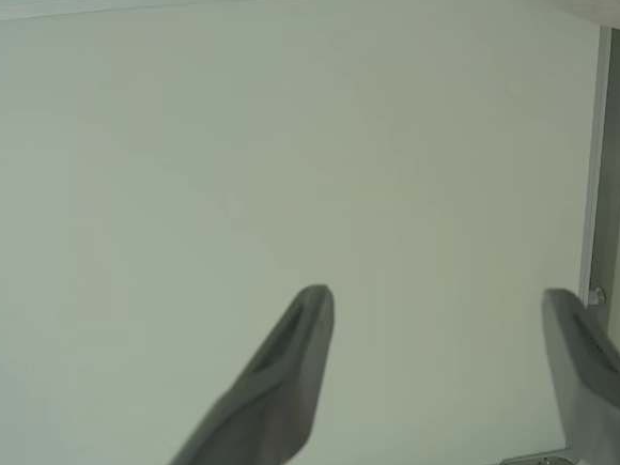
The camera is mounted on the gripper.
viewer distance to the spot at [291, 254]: 906 millimetres
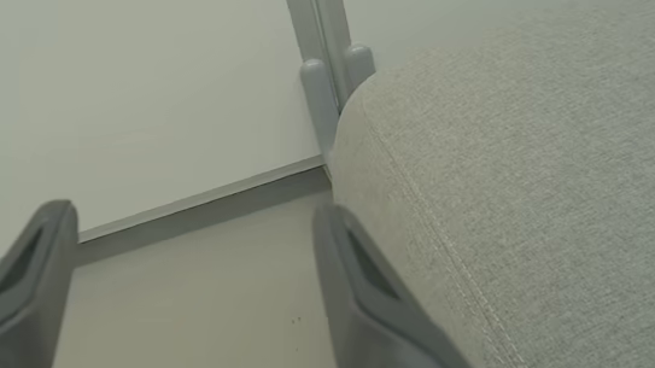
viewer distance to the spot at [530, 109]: 423 millimetres
